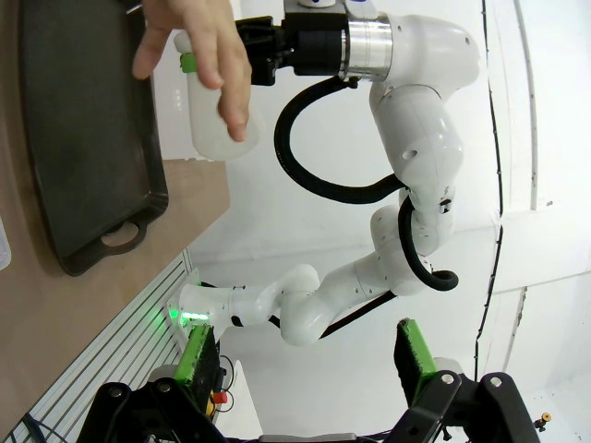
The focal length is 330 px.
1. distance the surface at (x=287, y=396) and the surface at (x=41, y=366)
205.9 centimetres
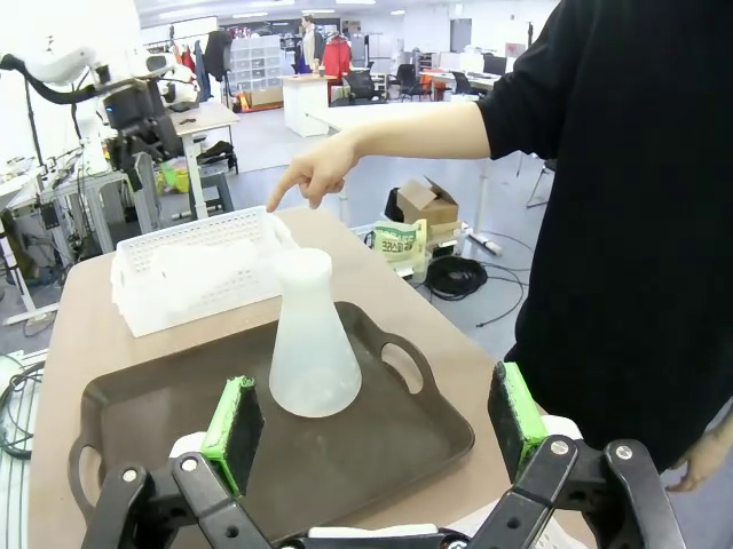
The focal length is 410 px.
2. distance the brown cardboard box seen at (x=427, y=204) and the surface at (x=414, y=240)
20.5 centimetres
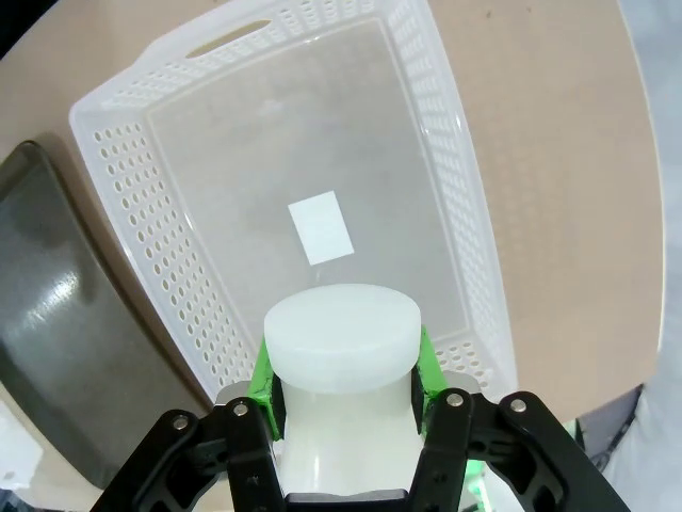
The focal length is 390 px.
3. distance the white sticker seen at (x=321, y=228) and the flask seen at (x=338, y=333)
16.9 centimetres
